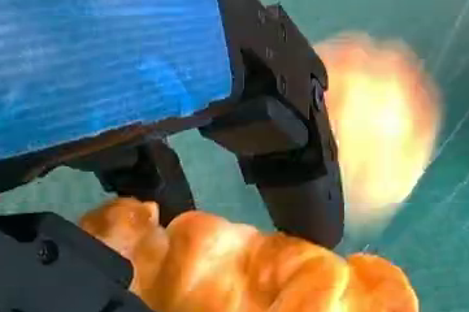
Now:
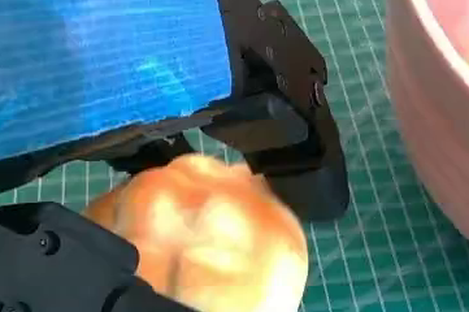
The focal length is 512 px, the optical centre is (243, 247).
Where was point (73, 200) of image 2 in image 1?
hidden
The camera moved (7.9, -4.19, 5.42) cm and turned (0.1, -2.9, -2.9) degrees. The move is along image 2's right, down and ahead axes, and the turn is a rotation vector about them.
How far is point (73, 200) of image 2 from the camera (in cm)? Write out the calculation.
Same point in image 1: hidden, so can't triangulate
Estimated depth ~ 21.6 cm
